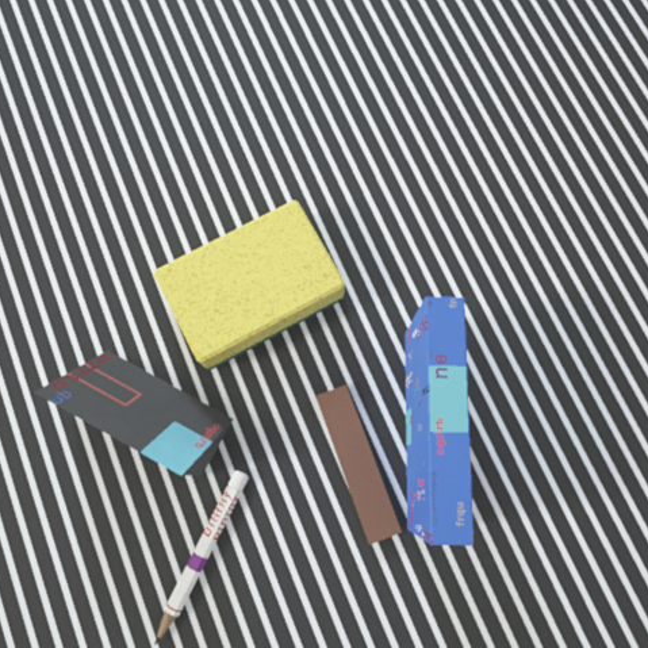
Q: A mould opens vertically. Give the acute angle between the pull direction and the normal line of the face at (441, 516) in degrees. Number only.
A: 0
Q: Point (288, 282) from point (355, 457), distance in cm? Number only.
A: 11.1
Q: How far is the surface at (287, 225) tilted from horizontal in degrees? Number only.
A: 0
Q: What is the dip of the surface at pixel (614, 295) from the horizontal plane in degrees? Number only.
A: 0
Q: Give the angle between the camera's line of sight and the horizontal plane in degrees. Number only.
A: 76
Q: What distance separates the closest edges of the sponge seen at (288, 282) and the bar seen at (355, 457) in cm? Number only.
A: 4.6
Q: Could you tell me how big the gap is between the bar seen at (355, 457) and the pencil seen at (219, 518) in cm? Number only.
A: 5.4
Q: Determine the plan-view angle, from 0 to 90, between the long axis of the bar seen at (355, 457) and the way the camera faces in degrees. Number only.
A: 19
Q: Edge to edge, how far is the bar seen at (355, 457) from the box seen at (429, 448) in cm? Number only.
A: 0.4
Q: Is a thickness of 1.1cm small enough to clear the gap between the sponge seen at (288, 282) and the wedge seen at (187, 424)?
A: Yes.
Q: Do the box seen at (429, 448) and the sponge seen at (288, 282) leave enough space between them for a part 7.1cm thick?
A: No.
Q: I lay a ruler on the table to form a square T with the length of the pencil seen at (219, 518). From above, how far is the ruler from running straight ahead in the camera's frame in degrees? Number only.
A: 64
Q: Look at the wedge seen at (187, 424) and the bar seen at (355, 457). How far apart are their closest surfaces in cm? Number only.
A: 5.2
